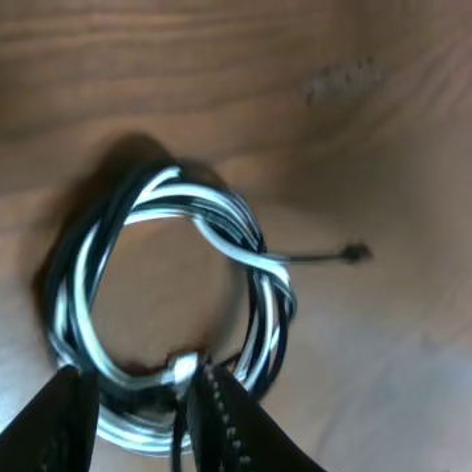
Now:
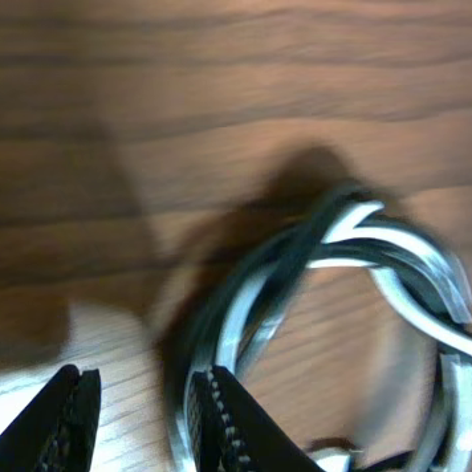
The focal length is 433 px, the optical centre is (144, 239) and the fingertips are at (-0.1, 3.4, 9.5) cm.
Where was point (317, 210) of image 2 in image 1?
[129, 178]
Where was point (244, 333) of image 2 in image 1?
[92, 269]
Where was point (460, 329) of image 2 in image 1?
[259, 254]
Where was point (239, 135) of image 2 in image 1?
[73, 132]
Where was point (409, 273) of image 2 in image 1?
[214, 217]
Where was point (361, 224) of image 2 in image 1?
[164, 184]
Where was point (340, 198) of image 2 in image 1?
[145, 167]
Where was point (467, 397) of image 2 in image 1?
[270, 302]
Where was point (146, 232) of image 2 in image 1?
[9, 208]
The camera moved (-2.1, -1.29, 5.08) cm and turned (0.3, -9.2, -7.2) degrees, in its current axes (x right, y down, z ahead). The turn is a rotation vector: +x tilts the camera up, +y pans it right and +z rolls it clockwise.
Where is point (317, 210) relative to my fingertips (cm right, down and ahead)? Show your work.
Match in image 1: (129, 178)
Lens distortion: small
Without the rotation = (129, 178) rotated by (-0.3, 9.2, 7.2) degrees = (206, 183)
Shift in x = 206 - 317 = -111 px
Pixels from centre = 206 - 144 = 62 px
Depth = (focal length · move right - pixels from centre · move ahead) / shift = (433 · (-2.1) - 62 · 5.08) / (-111) = (-909.3 - 314.96) / (-111) = -1224.26 / (-111) = 11.0 cm
Right of the camera = (x - centre x) · depth / focal length = (317 - 144) · 11.0 / 433 = 4.4 cm
Down from the camera = (y - centre y) · depth / focal length = (210 - 239) · 11.0 / 433 = -0.7 cm
From the fingertips = (right, down, depth) - fingertips = (4.4, -0.7, 11.0) - (-0.1, 3.4, 9.5) = (4.5, -4.1, 1.5) cm
If I closed now, would that point be between the fingertips? no
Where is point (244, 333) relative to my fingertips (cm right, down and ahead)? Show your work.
Match in image 1: (92, 269)
Lens distortion: small
Without the rotation = (92, 269) rotated by (-0.3, 9.2, 7.2) degrees = (158, 269)
Shift in x = 158 - 244 = -86 px
Pixels from centre = 158 - 144 = 14 px
Depth = (focal length · move right - pixels from centre · move ahead) / shift = (433 · (-2.1) - 14 · 5.08) / (-86) = (-909.3 - 71.12) / (-86) = -980.42 / (-86) = 11.4 cm
Right of the camera = (x - centre x) · depth / focal length = (244 - 144) · 11.4 / 433 = 2.6 cm
Down from the camera = (y - centre y) · depth / focal length = (333 - 239) · 11.4 / 433 = 2.5 cm
From the fingertips = (right, down, depth) - fingertips = (2.6, 2.5, 11.4) - (-0.1, 3.4, 9.5) = (2.7, -0.9, 1.9) cm
If I closed now, would that point be between the fingertips? no
